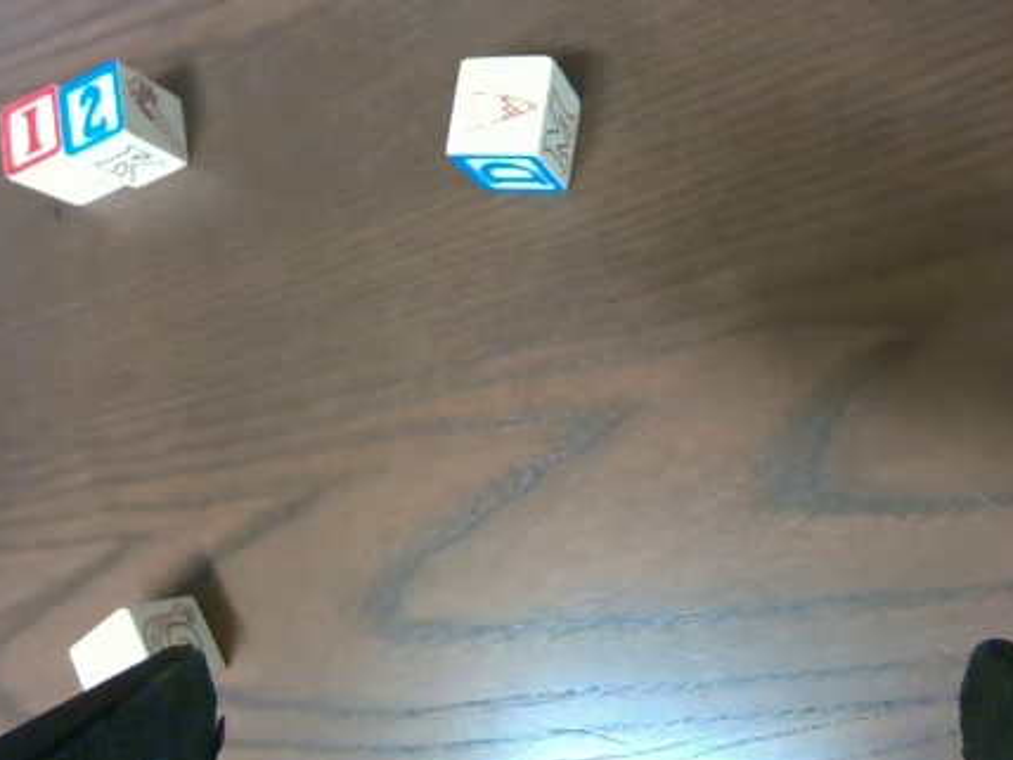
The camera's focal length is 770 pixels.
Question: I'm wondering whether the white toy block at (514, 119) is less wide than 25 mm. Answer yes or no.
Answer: No

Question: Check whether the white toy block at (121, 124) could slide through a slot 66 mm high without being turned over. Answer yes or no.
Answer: Yes

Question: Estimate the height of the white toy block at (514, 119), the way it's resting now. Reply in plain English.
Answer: In this pose, the height of the white toy block at (514, 119) is 28 mm.

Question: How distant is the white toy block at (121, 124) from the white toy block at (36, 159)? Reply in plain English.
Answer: The real-world distance between the white toy block at (36, 159) and the white toy block at (121, 124) is approximately 42 mm.

